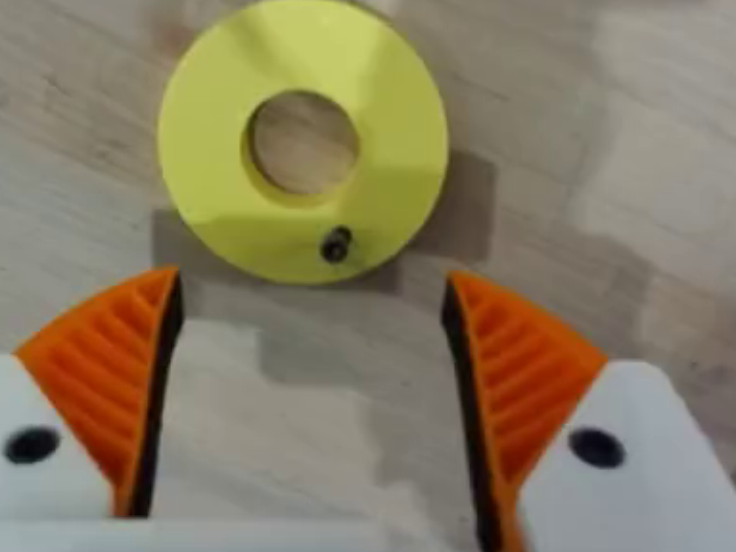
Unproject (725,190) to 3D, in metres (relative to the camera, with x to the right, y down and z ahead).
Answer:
(0.112, -0.027, 0.234)

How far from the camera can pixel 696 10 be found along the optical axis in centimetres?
21.2

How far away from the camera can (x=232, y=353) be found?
261mm

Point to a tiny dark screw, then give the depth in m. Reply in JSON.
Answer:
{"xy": [336, 248], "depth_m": 0.221}

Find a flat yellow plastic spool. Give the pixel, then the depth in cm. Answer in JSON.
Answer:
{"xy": [391, 129], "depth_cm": 20.9}

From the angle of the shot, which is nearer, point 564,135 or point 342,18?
point 342,18

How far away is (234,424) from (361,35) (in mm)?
157

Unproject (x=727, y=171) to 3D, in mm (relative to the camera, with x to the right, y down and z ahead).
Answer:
(112, -33, 231)

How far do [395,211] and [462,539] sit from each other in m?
0.151

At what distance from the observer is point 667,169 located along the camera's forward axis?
0.231 metres

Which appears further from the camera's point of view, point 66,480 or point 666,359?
point 666,359

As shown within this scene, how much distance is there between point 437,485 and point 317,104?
15.8 centimetres

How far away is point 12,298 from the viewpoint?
9.92 inches

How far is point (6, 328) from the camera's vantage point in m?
0.257

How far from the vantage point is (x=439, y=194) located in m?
0.235

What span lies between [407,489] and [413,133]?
14.9 centimetres

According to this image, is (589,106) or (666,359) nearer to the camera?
(589,106)

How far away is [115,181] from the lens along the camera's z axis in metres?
0.233

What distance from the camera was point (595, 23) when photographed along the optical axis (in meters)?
0.213
